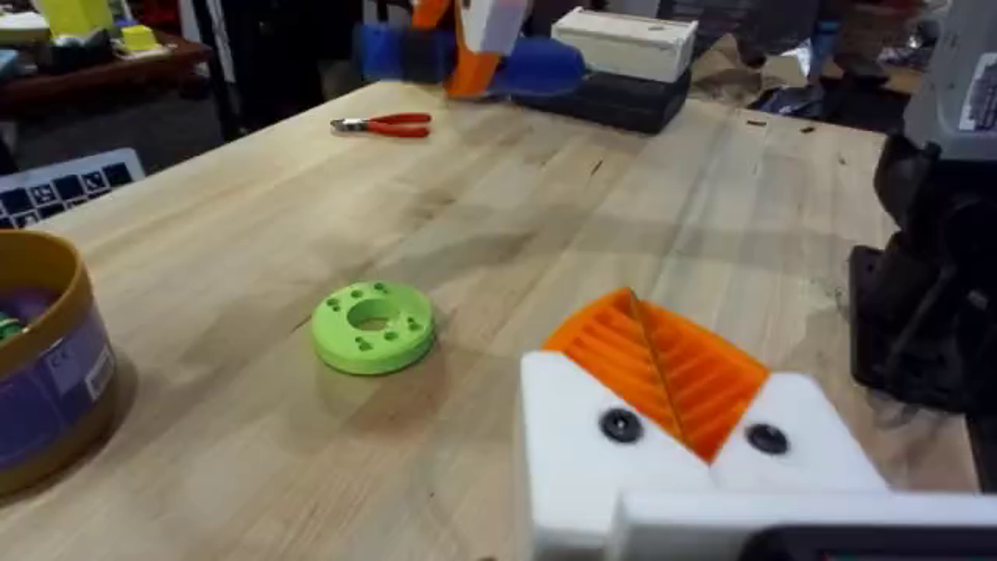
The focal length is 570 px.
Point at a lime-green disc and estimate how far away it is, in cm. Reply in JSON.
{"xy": [371, 320], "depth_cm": 43.3}
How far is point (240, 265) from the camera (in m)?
0.492
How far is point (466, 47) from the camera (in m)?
0.373
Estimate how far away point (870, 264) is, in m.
0.511
